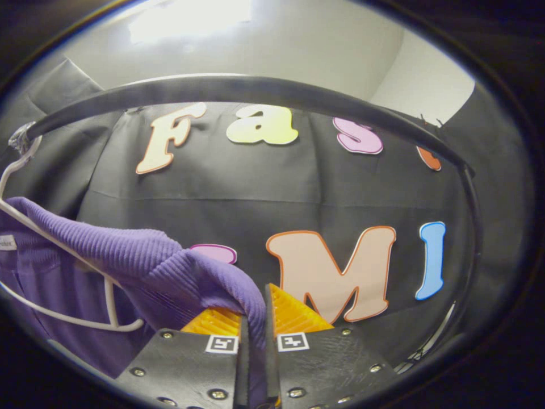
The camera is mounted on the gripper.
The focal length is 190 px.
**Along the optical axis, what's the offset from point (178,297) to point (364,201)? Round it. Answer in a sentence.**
Relative to the camera, point (364,201) is deeper than point (178,297) by 37 cm.

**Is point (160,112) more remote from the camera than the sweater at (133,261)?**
yes

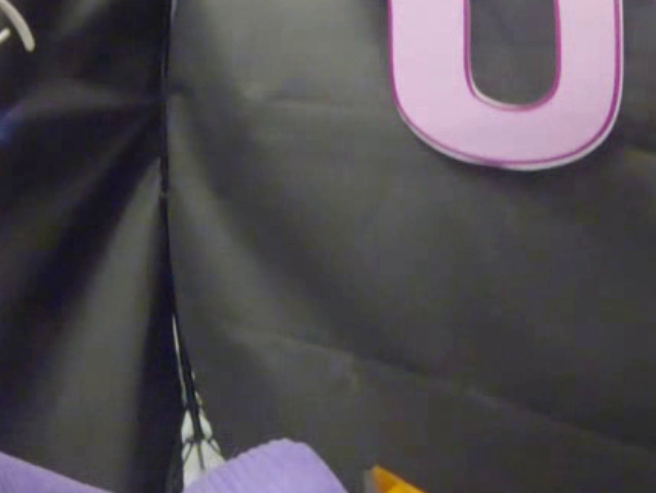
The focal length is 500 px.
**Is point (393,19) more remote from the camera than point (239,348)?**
no

